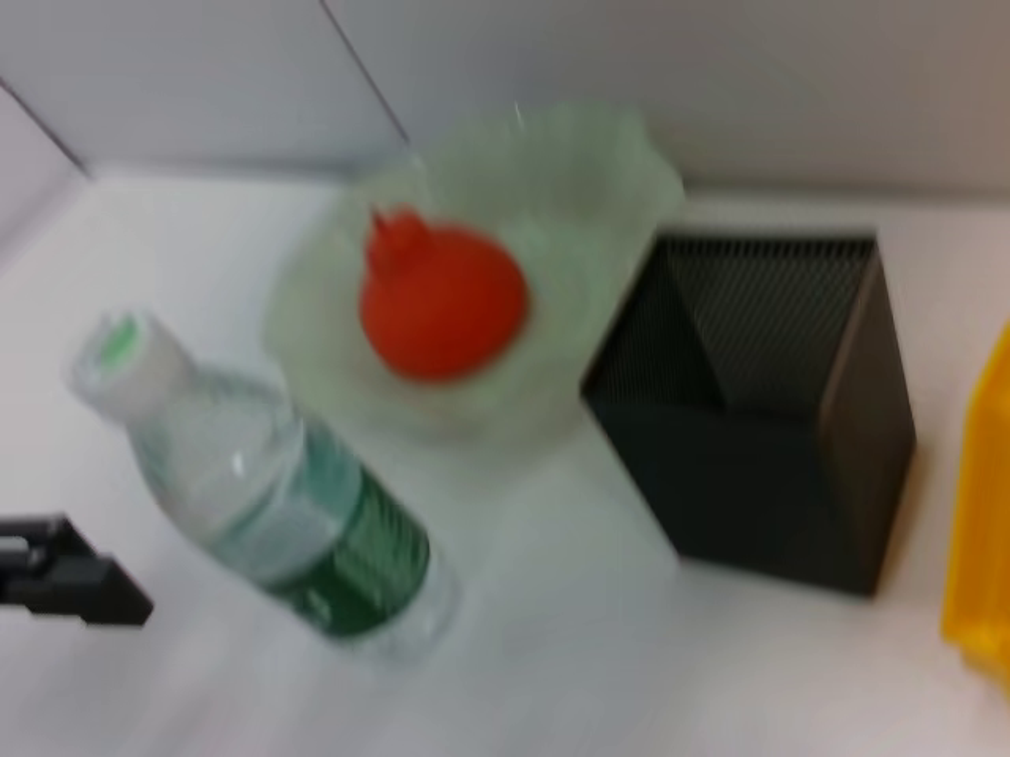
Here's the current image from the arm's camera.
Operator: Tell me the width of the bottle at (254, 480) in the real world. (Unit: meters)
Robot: 0.055 m
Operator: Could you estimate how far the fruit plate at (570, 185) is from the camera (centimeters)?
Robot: 50.2 cm
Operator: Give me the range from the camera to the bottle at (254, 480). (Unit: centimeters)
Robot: 30.7 cm
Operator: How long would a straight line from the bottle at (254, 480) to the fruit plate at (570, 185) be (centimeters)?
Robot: 26.2 cm
